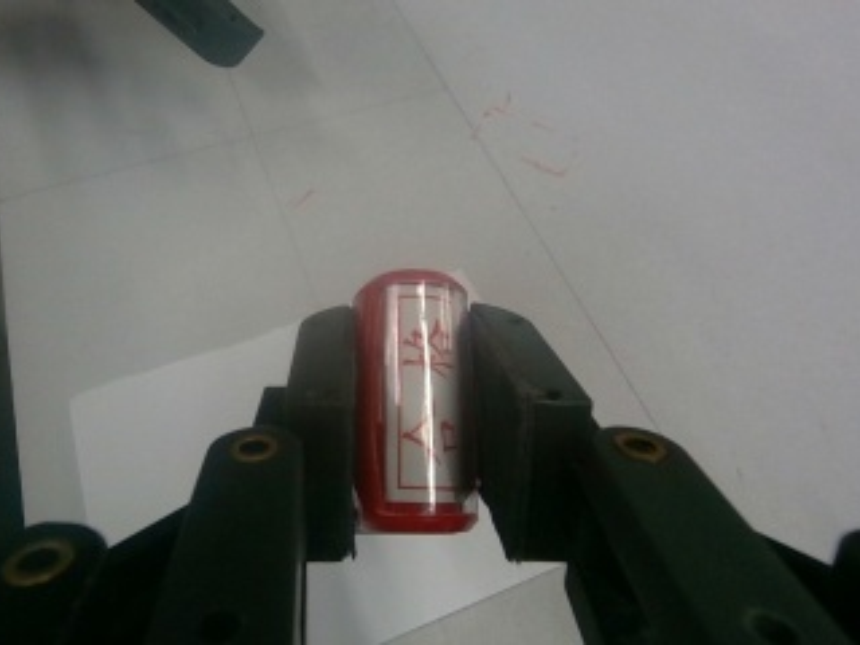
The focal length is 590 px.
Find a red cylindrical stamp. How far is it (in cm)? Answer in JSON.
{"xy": [412, 434], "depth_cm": 8.6}
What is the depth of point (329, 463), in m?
0.075
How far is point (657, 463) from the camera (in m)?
0.067
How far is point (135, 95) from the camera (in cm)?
26.0
